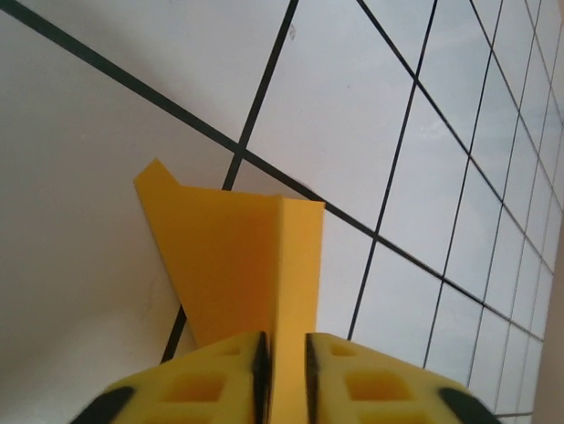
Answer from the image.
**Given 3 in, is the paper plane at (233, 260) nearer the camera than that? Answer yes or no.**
no

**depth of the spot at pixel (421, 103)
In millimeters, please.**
224 mm

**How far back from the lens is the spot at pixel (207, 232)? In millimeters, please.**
119 mm

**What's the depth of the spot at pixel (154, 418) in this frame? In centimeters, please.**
5.8 cm

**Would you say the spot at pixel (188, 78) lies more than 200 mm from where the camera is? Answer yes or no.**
no

